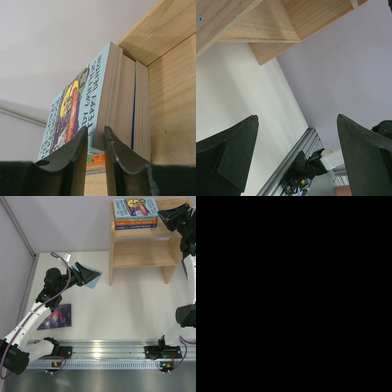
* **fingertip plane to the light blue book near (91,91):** 0.056 m
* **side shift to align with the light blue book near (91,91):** 0.006 m to the left
